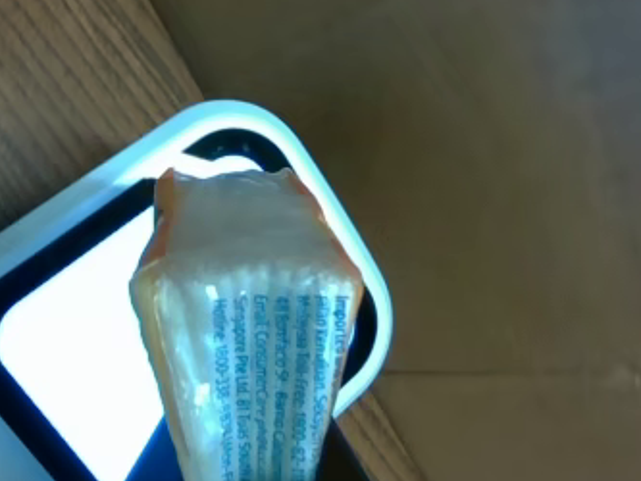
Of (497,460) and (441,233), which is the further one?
(497,460)

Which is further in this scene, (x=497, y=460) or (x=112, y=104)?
(x=497, y=460)

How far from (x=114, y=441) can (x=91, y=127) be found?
0.399ft

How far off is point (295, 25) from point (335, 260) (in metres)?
0.17

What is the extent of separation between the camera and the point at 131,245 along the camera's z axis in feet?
0.43

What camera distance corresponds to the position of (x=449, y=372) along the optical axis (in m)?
0.27

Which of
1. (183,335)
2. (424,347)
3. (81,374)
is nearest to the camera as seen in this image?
(183,335)

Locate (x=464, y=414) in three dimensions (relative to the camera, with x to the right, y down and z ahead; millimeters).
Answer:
(60, 73, 275)

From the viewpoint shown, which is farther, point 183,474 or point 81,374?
point 81,374

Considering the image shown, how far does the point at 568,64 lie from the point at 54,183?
0.16 meters

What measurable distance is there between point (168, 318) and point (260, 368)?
11mm

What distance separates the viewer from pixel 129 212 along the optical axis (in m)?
0.13

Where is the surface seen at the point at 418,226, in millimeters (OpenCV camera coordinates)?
(35, -6, 234)

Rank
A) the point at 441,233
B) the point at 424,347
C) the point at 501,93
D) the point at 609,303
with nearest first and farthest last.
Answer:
1. the point at 501,93
2. the point at 609,303
3. the point at 441,233
4. the point at 424,347

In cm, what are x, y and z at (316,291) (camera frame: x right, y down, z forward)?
(-0.1, 0.5, 6.3)

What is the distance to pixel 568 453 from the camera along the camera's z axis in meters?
0.26

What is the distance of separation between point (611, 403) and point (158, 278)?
0.21 m

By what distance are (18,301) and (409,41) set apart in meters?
0.14

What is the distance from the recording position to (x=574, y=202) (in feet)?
0.64

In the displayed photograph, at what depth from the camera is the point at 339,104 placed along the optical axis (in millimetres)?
223

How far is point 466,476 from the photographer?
296mm

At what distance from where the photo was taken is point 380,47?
202 mm

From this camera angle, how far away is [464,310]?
243 mm
